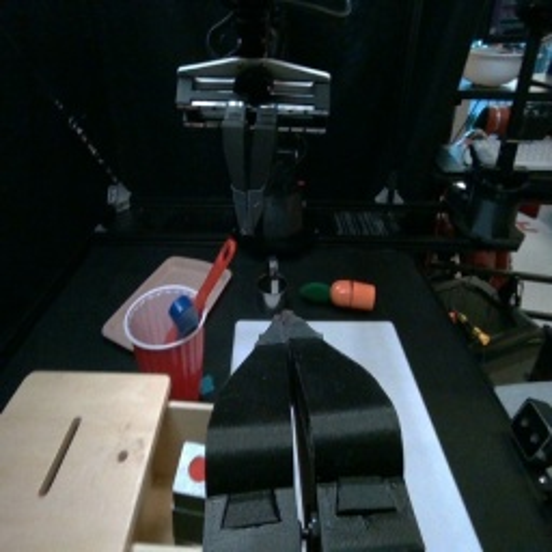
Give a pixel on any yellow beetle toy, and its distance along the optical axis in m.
No yellow beetle toy in view, so I can't say.
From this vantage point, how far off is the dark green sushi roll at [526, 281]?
This image doesn't seem to have a dark green sushi roll in it.
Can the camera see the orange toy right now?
yes
